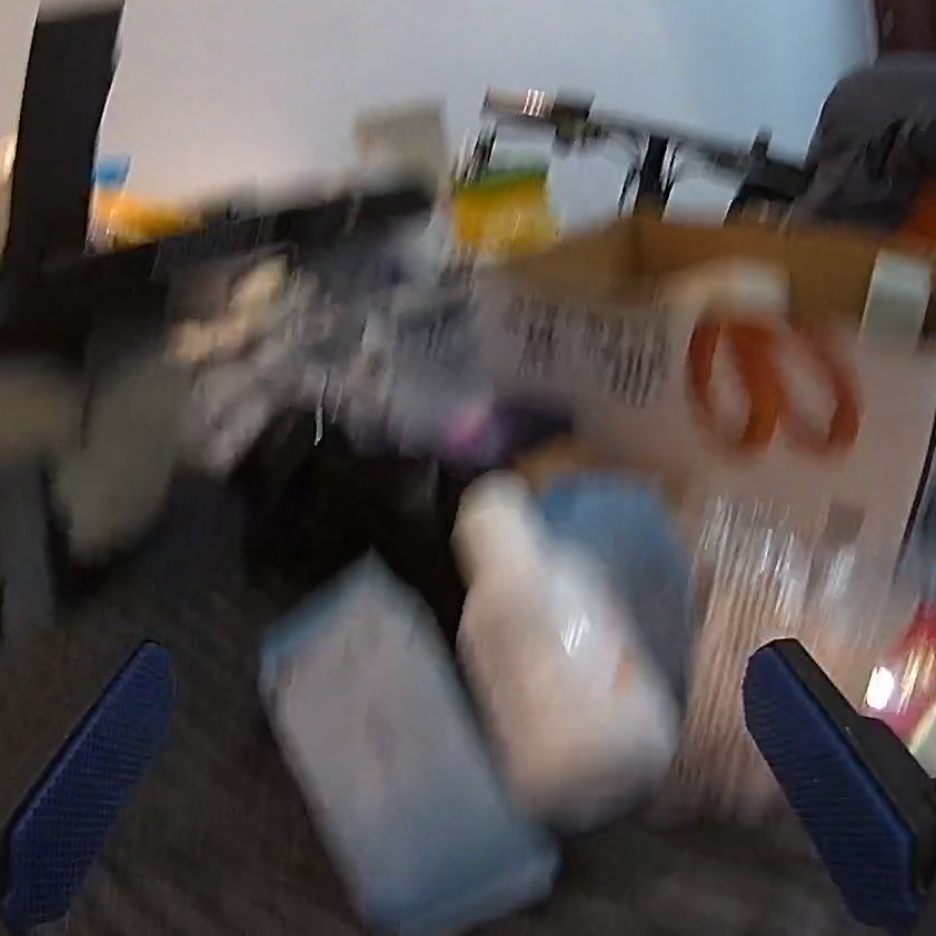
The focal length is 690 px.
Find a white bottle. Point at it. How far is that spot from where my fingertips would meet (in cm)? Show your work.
Where the fingertips would meet: at (458, 634), depth ≈ 12.9 cm
White bottle: at (581, 723), depth ≈ 13.3 cm
Ahead = object depth - fingertip depth = 13.3 - 12.9 = 0.4 cm
Right of the fingertips ≈ 2.6 cm
Down from the fingertips ≈ 2.2 cm
Straight-line distance = √(ahead² + right² + down²) = √(0.4² + 2.6² + 2.2²) = 3.4 cm
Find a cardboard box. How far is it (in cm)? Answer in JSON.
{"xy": [798, 411], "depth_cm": 20.6}
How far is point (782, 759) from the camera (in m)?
0.09
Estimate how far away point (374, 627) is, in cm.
16.3
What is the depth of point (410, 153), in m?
0.53
